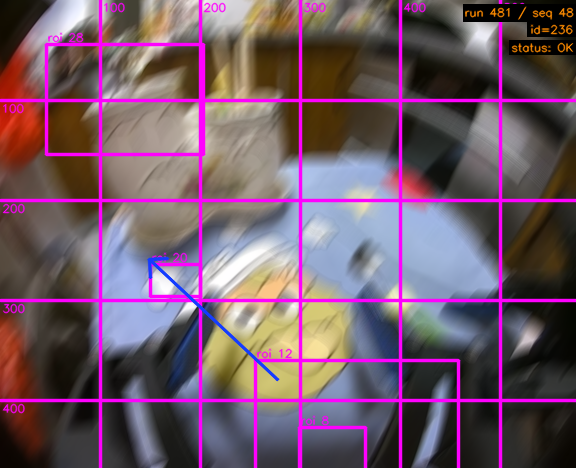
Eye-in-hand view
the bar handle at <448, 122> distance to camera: 31 cm.
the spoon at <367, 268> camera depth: 20 cm.
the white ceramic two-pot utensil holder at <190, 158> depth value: 15 cm.
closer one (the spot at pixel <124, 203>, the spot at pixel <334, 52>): The spot at pixel <124, 203>.
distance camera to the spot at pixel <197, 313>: 9 cm.
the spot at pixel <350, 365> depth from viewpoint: 14 cm.
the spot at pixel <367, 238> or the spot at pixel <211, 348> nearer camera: The spot at pixel <211, 348>.
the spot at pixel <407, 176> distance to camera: 32 cm.
